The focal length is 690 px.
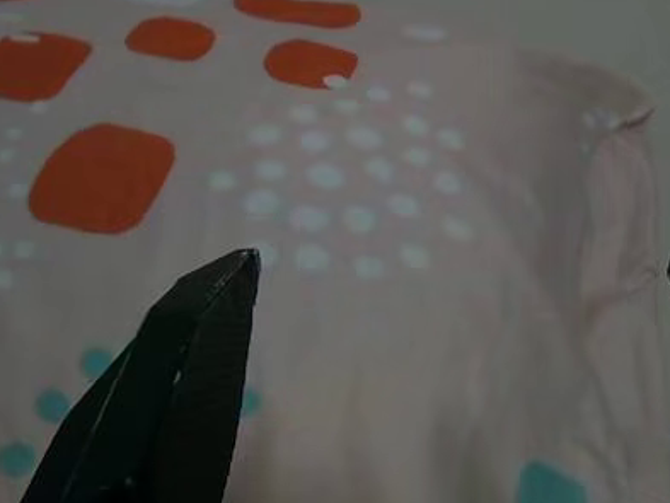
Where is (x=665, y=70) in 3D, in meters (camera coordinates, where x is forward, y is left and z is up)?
(0.598, -0.305, 0.165)

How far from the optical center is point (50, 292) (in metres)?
0.31

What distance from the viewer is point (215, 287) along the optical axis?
0.325ft

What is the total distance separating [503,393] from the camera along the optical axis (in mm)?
300

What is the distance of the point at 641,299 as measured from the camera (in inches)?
16.92

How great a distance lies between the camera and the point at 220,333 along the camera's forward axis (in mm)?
97

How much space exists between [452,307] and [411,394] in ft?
0.14

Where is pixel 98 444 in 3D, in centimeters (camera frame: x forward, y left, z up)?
(7.5, 2.4, -1.9)

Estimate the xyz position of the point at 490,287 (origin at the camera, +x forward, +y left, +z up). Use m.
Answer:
(0.316, -0.072, -0.017)

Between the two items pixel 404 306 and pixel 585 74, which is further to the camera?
pixel 585 74

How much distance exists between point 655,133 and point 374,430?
1.298 feet

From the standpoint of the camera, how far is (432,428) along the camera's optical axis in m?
0.28

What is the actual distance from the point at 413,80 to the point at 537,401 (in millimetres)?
177

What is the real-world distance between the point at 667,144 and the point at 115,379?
1.804ft

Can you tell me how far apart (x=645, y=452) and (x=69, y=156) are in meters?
0.34

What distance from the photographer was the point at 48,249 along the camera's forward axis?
0.32 metres

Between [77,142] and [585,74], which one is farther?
[585,74]

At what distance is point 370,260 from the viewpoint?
312 millimetres

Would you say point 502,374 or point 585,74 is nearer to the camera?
point 502,374

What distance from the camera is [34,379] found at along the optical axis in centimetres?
30.1

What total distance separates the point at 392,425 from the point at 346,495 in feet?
0.10
